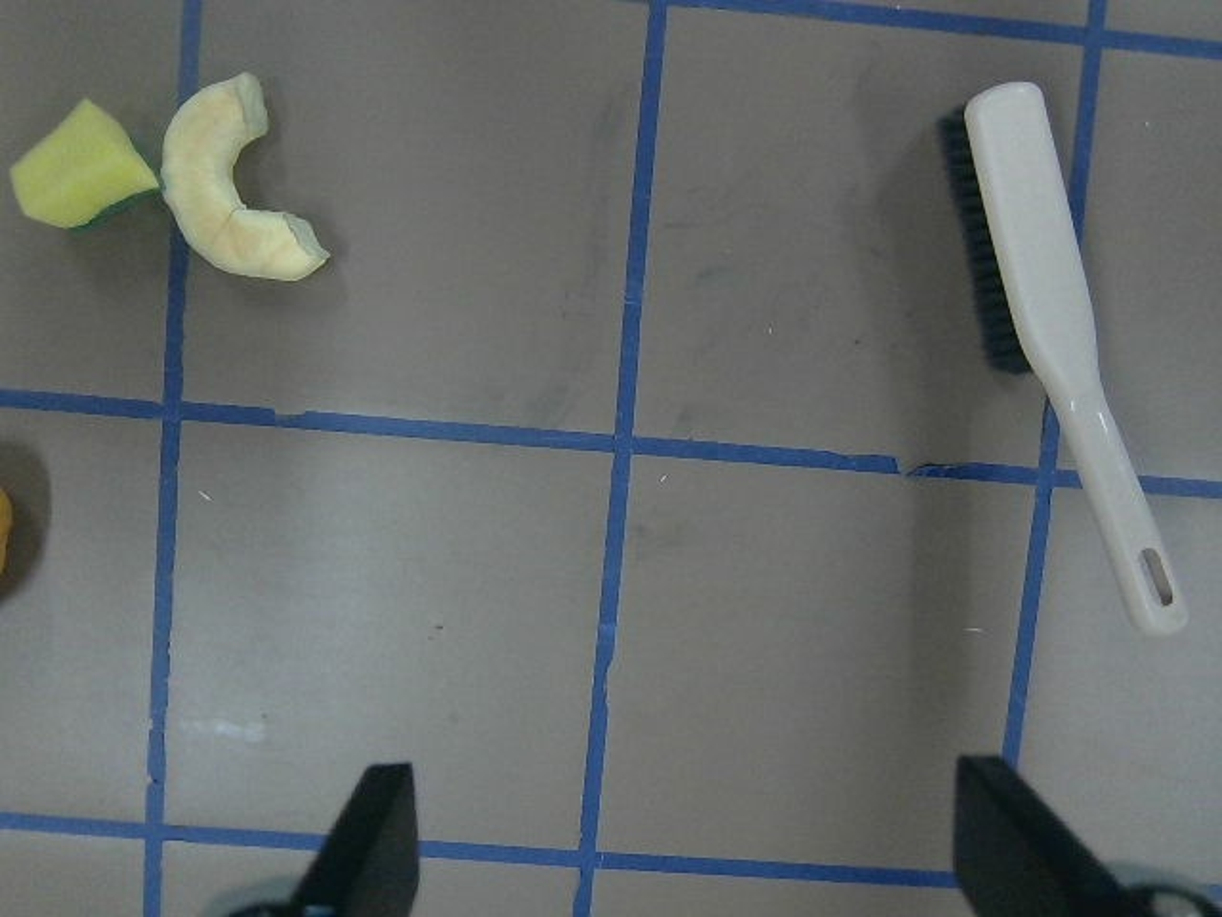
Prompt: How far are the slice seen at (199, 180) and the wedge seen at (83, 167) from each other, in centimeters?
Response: 5.6 cm

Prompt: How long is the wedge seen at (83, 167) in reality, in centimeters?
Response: 6.7 cm

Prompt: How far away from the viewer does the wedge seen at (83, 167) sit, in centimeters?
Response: 43.8 cm

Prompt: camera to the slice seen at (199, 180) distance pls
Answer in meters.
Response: 0.444 m

